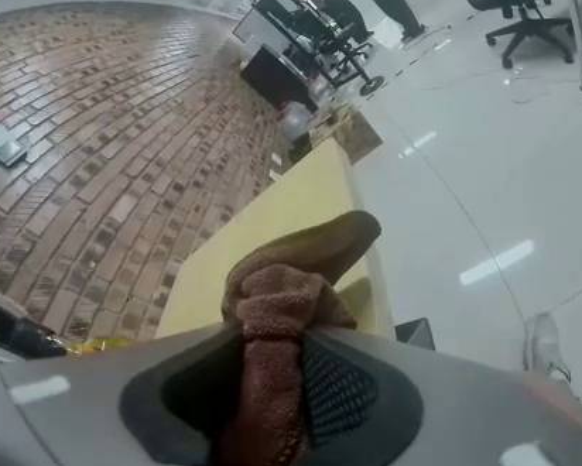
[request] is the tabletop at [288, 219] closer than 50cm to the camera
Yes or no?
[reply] yes
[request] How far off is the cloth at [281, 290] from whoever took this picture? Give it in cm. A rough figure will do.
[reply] The depth is 11cm.
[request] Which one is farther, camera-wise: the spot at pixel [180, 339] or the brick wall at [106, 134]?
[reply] It would be the brick wall at [106, 134].
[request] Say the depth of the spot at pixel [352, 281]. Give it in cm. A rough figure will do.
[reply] 17cm or so.
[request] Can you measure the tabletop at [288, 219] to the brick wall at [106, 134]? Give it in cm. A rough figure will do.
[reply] approx 86cm
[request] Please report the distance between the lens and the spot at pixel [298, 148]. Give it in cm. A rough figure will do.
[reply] Roughly 166cm.
